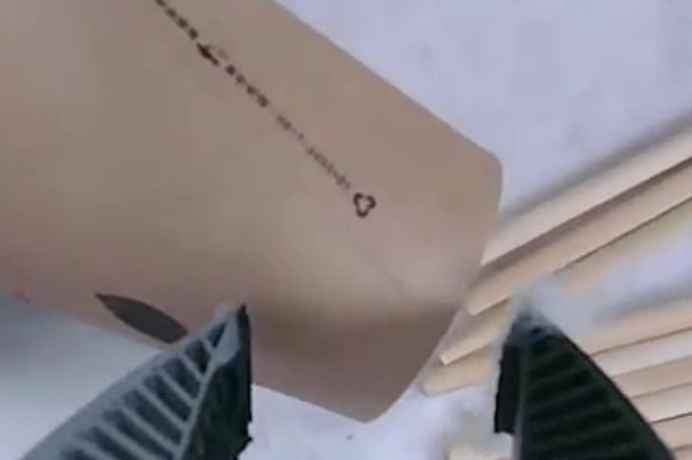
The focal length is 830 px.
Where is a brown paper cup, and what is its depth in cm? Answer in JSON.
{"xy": [91, 128], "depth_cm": 11.7}
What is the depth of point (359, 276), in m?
0.127
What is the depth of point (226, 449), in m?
0.111
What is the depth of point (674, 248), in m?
0.171
